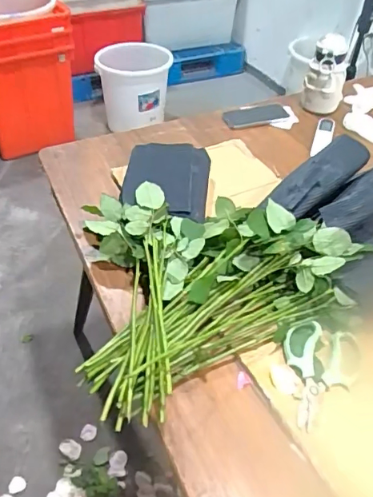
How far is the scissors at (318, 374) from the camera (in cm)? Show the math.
Opposite edges: (307, 323), (307, 430)
Real size across the view ≈ 13.8 cm
Size in pixels = 430 − 323 = 107 px
Focal length ≈ 470 px
Distance = focal length × real size / size in pixels = 470 × 13.8 / 107 = 60.6 cm
